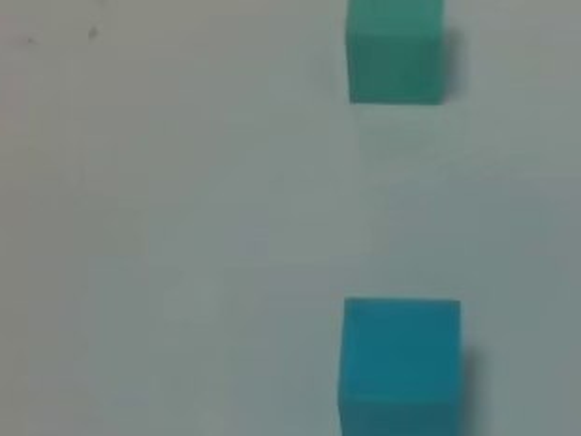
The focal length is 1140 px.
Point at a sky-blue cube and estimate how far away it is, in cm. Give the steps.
Location: (401, 374)
Endpoints: (339, 376), (461, 379)
Size in pixels = sqrt((461 - 339)^2 + (379 - 376)^2) = 122 px
Actual size ≈ 4.0 cm
Distance from the camera = focal length * actual size / size in pixels = 1140 * 4.0 / 122 = 37.4 cm
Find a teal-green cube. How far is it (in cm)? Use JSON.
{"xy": [397, 36], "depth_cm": 47.6}
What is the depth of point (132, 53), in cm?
52.6
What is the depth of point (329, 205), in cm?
47.3
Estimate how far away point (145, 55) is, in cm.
52.6
